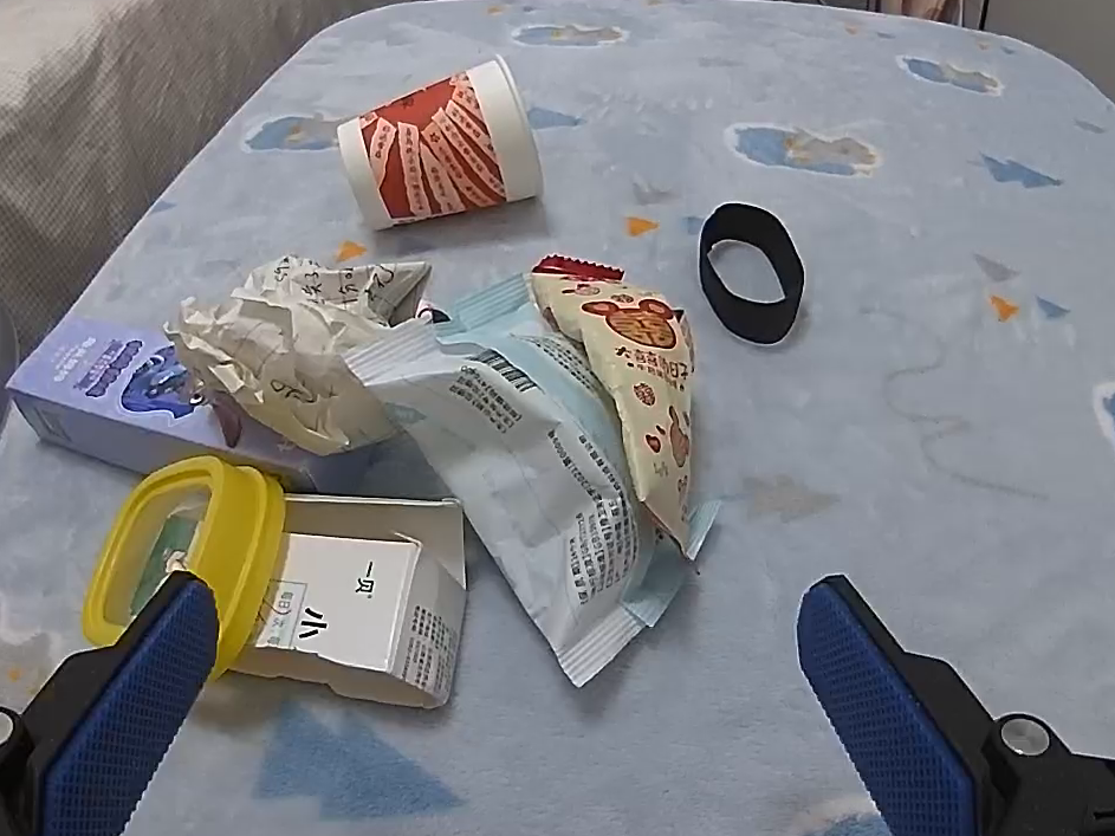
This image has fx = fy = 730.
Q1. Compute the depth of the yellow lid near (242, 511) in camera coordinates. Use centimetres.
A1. 18.3 centimetres, roughly.

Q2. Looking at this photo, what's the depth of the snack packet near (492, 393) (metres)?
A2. It's about 0.186 metres away.

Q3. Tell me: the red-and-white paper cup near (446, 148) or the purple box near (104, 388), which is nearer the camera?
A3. That's the purple box.

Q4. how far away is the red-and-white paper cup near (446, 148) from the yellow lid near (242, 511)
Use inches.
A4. approx 7.1 inches

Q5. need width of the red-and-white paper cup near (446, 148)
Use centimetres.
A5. About 8.1 centimetres.

